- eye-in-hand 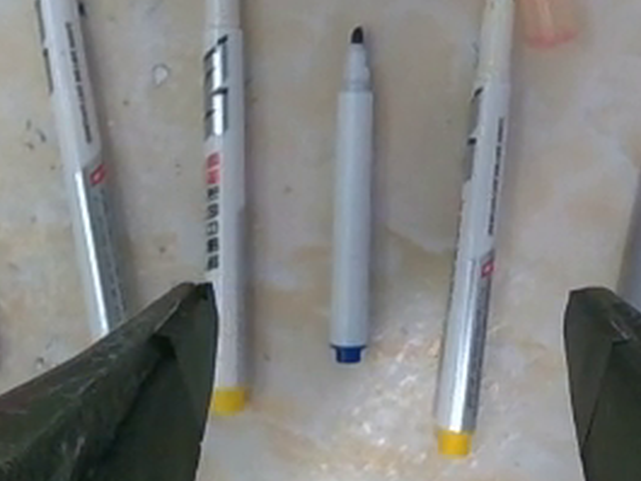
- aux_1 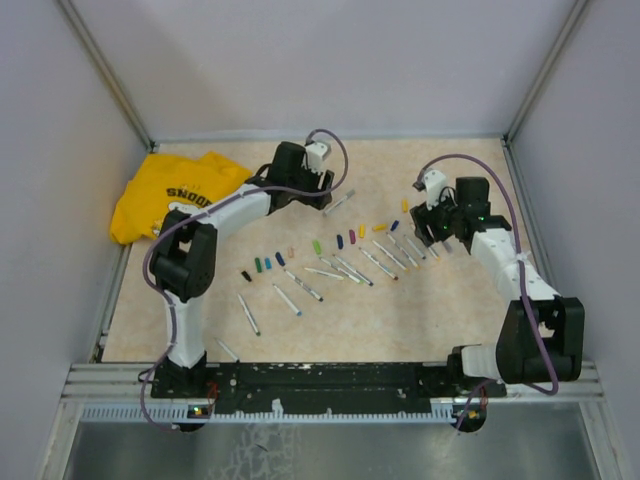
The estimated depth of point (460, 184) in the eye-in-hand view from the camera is 10 inches.
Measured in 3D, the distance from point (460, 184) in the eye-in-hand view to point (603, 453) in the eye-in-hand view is 5 inches.
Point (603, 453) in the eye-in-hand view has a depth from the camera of 5 inches.
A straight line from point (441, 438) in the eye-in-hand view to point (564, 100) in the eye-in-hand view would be 4 inches long.
